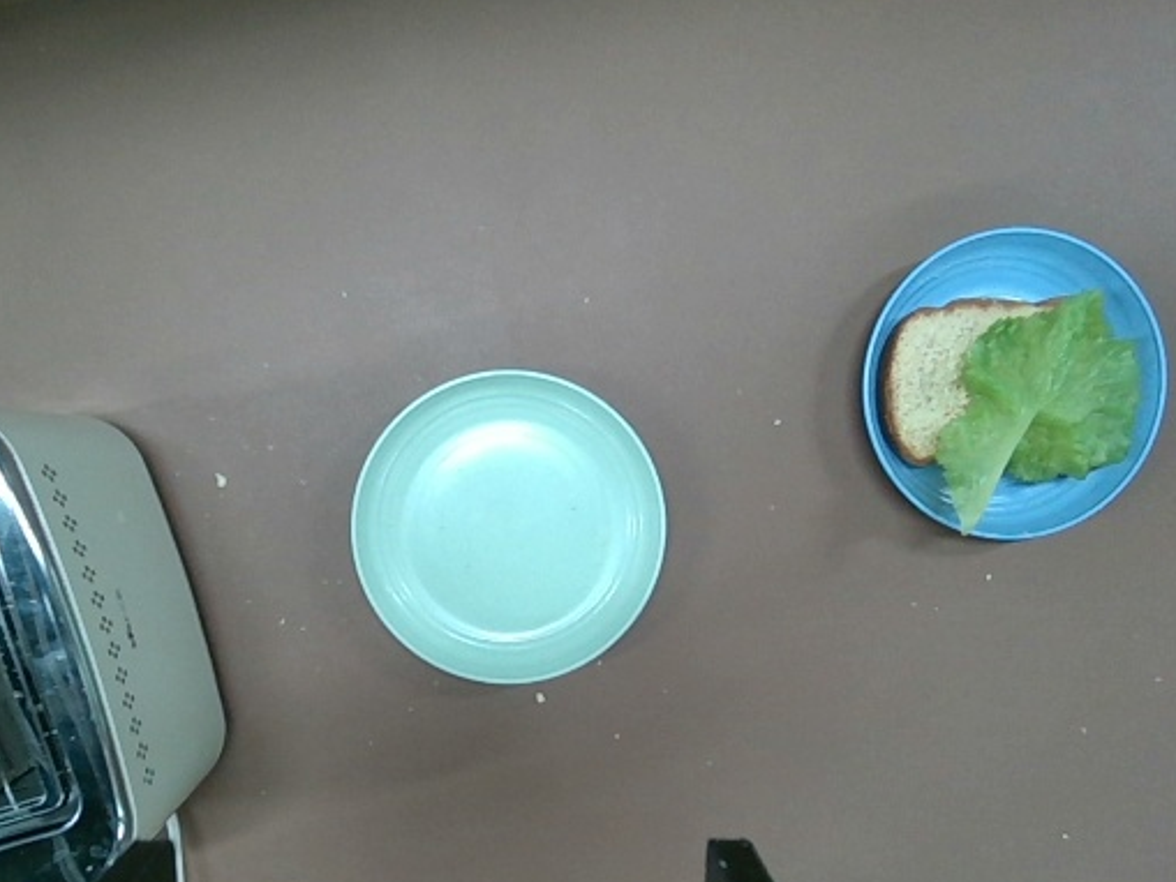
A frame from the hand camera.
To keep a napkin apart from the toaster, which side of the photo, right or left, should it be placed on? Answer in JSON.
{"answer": "right"}
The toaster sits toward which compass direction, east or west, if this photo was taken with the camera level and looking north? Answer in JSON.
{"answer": "west"}
